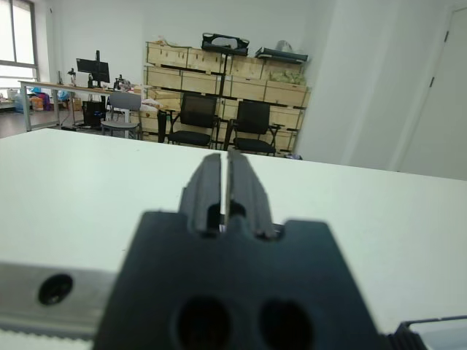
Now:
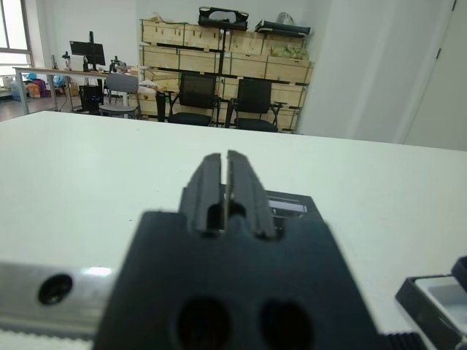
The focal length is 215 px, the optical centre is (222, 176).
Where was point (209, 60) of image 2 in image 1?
[210, 82]
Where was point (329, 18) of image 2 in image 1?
[326, 47]
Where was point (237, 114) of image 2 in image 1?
[236, 134]
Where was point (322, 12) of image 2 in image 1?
[319, 41]
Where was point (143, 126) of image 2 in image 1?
[143, 146]
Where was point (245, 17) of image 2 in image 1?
[246, 43]
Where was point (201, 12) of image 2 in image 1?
[204, 38]
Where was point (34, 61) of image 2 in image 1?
[40, 76]
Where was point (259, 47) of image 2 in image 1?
[258, 72]
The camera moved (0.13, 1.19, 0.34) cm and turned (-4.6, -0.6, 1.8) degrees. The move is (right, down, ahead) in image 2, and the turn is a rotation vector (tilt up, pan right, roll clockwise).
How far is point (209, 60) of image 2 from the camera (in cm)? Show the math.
Same point in image 1: (210, 82)
Lens distortion: small
Corrected for the turn = (210, 82) rotated by (4.6, 0.6, -1.8) degrees = (208, 61)
Shift in x = 208 - 209 = -1 px, too small to triangulate
Depth by eye: about 283.1 cm
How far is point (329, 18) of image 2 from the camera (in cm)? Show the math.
Same point in image 1: (326, 47)
Lens distortion: small
Corrected for the turn = (326, 47) rotated by (4.6, 0.6, -1.8) degrees = (330, 18)
Shift in x = 330 - 329 = 1 px, too small to triangulate
Depth by eye: about 217.2 cm
